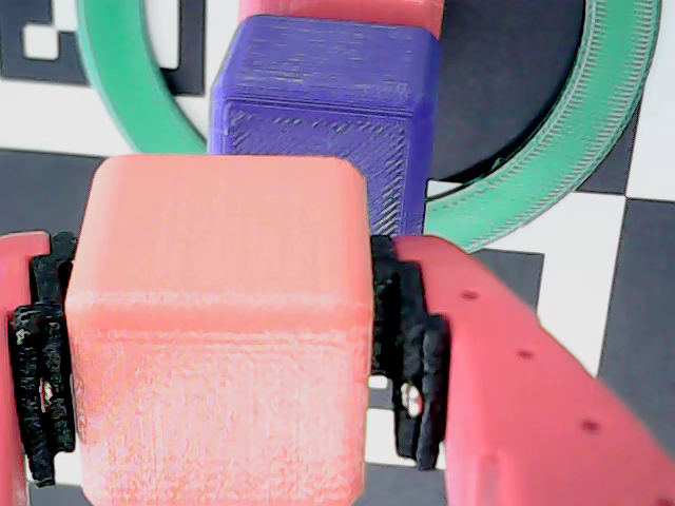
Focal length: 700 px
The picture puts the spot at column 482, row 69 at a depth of 11 cm.
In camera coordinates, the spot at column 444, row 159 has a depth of 12 cm.
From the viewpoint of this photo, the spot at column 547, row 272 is 12 cm away.
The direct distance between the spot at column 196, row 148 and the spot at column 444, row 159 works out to 4 cm.
